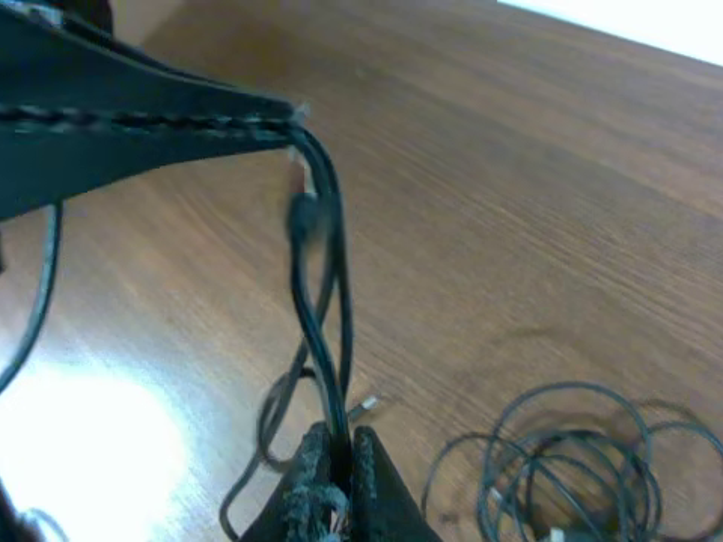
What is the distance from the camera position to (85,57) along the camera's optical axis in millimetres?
98

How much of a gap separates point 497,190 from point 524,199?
2.6 centimetres

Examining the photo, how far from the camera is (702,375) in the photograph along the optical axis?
0.345m

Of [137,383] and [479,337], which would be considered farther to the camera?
[137,383]

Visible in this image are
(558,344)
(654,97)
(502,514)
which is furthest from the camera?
(654,97)

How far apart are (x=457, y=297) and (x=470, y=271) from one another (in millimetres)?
27

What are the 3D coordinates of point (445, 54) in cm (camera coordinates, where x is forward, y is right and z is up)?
(55.0, 9.4, 24.3)

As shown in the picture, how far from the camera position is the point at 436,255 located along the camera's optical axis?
44.2 centimetres

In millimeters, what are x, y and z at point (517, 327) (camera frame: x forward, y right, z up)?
(395, 125, -45)

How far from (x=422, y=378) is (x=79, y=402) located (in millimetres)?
342

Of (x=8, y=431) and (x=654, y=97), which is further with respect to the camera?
(x=8, y=431)

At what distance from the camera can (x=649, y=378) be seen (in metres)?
0.353

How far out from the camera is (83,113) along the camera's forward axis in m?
0.101

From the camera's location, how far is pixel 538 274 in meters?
0.409

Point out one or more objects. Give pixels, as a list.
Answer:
- cables (305, 223)

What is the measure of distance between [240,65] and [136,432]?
18.47 inches

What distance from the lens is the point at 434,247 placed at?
1.464 feet

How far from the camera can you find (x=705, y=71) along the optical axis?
453 mm
